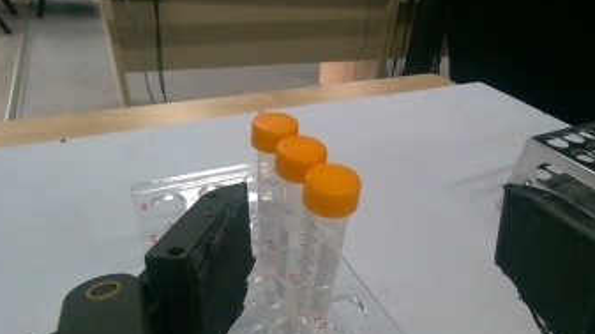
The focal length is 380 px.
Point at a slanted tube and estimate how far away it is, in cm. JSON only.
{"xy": [274, 124], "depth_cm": 17.0}
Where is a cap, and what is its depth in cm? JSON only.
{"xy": [331, 189], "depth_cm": 13.4}
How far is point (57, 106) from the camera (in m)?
1.838
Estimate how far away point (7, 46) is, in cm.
238.0
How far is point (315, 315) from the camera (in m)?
0.157
